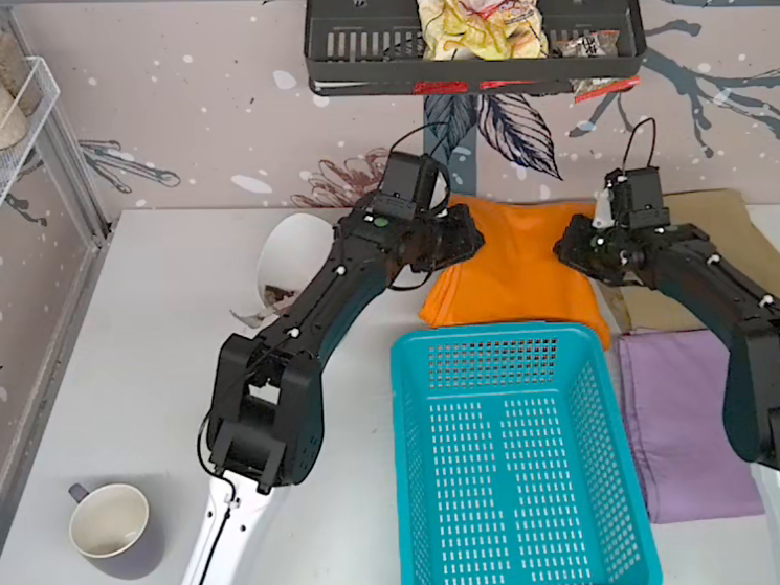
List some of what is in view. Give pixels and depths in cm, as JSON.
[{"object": "clear spice jar", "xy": [10, 63], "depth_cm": 87.1}, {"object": "small red snack packet", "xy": [622, 84], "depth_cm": 91.0}]
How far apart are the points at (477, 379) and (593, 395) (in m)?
0.158
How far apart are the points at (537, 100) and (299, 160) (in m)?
0.380
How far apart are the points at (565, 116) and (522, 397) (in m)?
0.438
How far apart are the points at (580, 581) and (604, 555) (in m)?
0.041
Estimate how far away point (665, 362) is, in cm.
101.0
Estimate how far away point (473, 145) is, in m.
1.202
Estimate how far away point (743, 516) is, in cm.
89.2
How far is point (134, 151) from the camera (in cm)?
118.5
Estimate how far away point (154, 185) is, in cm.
123.3
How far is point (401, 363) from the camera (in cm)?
94.5
